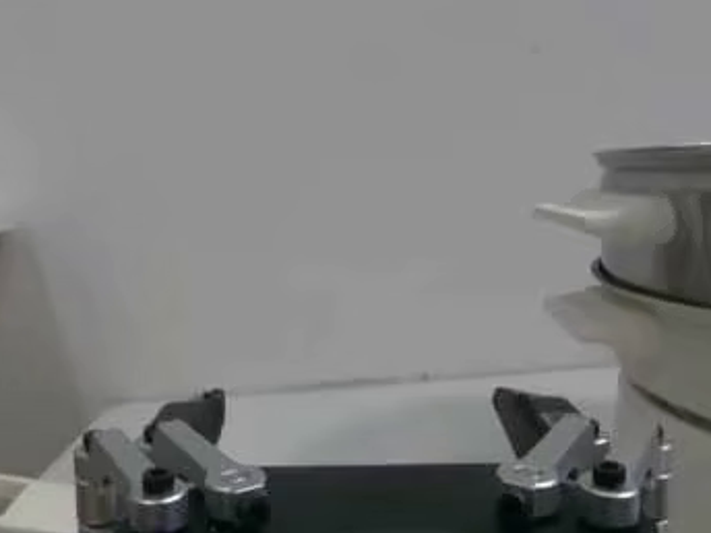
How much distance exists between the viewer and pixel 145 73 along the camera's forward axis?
680 millimetres

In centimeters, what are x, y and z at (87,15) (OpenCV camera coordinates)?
(-27.2, -25.5, 67.0)

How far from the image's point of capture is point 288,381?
0.737 meters

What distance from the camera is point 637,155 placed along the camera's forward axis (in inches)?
14.18

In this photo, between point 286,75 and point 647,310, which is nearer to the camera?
point 647,310

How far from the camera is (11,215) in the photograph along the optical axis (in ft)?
2.334

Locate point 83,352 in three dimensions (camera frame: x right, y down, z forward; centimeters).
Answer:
(-30.0, 9.4, 73.9)

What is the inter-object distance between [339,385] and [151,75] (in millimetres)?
376

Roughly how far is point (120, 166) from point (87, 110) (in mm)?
66

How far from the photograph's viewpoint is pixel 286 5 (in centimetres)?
66.4

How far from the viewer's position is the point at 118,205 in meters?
0.706

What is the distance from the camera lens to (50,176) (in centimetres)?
70.2

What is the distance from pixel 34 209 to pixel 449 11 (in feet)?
1.563

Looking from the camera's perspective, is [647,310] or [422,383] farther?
[422,383]

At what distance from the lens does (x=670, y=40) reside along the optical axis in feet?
2.170

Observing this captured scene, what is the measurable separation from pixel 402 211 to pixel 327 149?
98 mm

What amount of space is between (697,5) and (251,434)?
584 millimetres

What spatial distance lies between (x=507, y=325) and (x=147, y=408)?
1.278ft

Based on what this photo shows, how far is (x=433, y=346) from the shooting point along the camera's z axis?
0.725 m

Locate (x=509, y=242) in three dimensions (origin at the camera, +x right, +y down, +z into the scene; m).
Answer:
(0.155, -0.025, 0.702)
